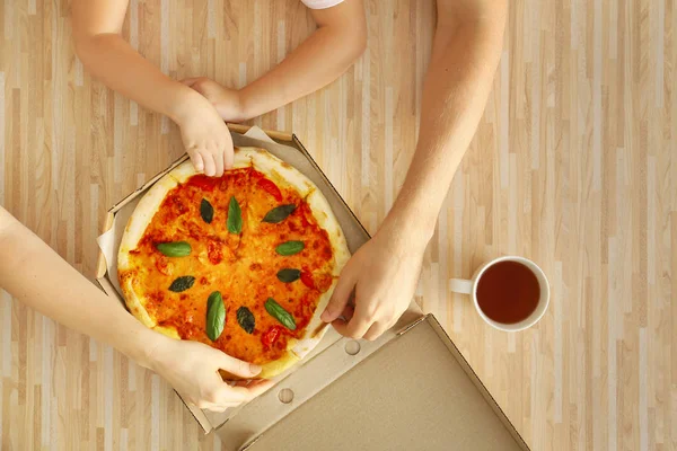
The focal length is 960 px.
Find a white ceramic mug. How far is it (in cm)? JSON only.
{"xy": [473, 293], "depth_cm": 113.9}
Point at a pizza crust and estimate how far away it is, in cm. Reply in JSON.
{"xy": [280, 179], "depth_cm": 116.2}
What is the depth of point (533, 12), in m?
1.23
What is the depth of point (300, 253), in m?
1.16
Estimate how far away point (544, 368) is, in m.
1.21
